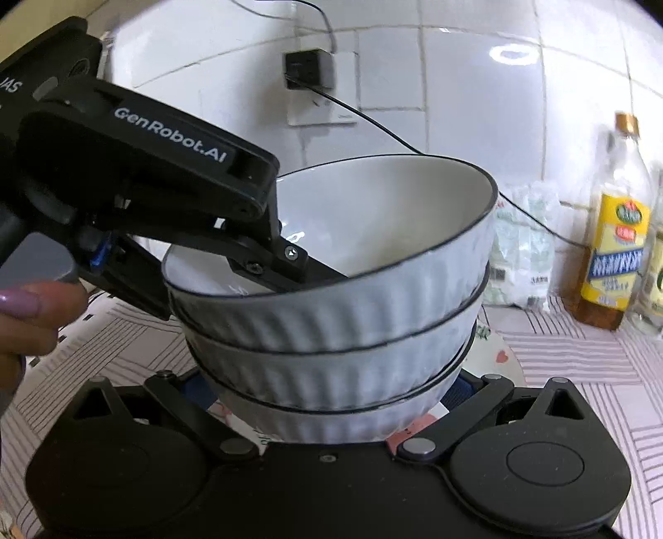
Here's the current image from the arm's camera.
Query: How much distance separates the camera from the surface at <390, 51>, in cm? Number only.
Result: 27.7
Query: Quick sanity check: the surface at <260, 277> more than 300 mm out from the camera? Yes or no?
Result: no
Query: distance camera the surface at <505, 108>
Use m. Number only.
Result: 0.269
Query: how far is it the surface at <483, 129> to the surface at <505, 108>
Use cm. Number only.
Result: 4.1
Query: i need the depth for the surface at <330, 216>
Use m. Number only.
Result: 0.151
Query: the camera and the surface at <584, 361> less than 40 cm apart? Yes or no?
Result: yes
